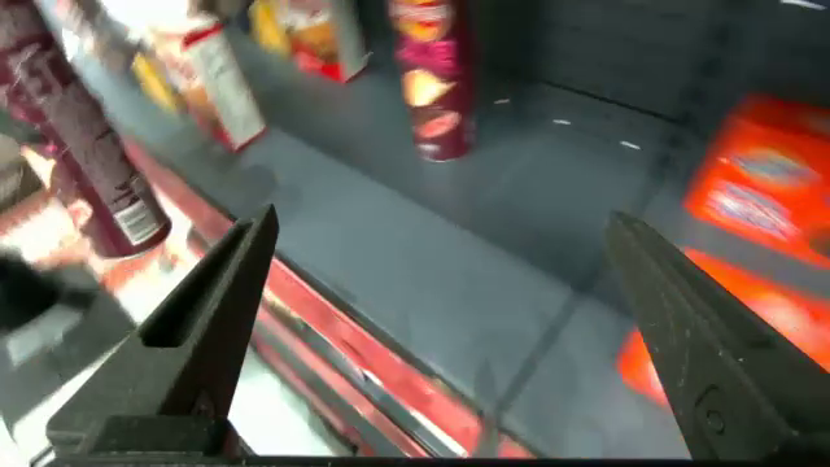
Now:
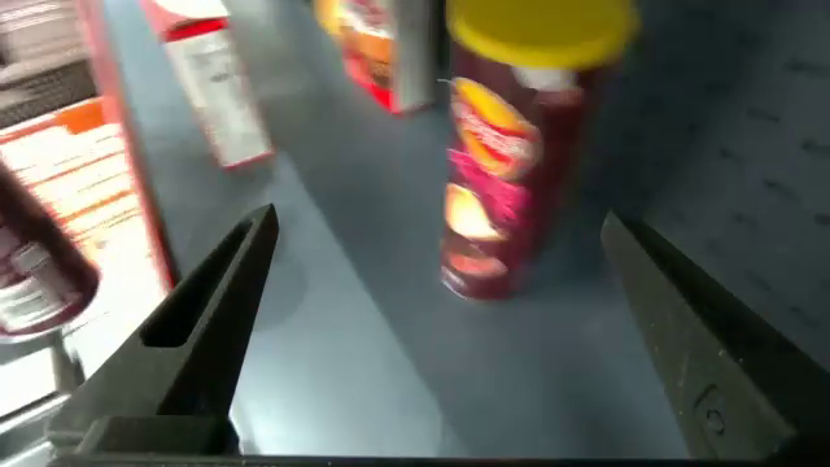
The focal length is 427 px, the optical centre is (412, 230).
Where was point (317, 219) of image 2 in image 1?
[318, 159]
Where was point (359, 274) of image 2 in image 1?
[364, 177]
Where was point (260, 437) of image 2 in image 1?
[337, 284]
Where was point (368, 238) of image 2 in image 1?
[360, 156]
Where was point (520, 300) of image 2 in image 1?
[479, 155]
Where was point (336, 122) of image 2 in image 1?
[305, 101]
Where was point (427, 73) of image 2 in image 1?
[360, 40]
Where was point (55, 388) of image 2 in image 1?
hidden
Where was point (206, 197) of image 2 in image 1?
[230, 173]
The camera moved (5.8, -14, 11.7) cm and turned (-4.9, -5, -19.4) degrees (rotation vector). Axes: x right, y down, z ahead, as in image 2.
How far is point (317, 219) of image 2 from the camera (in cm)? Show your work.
Match in image 1: (318, 159)
Lens distortion: small
Without the rotation = (318, 159) rotated by (4.9, 5, 19.4) degrees = (389, 101)
Parallax in y = 101 − 219 = -118 px
Pixels from centre = 101 − 230 = -129 px
Depth = (focal length × move down − pixels from centre × move ahead) ÷ parallax = (427 × (-14) − (-129) × 11.7) ÷ (-118) = (-5978 − (-1509.3)) ÷ (-118) = -4468.7 ÷ (-118) = 37.9 cm
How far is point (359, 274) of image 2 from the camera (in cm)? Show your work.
Match in image 1: (364, 177)
Lens distortion: small
Without the rotation = (364, 177) rotated by (4.9, 5, 19.4) degrees = (427, 134)
Parallax in y = 134 − 274 = -140 px
Pixels from centre = 134 − 230 = -96 px
Depth = (focal length × move down − pixels from centre × move ahead) ÷ parallax = (427 × (-14) − (-96) × 11.7) ÷ (-140) = (-5978 − (-1123.2)) ÷ (-140) = -4854.8 ÷ (-140) = 34.7 cm
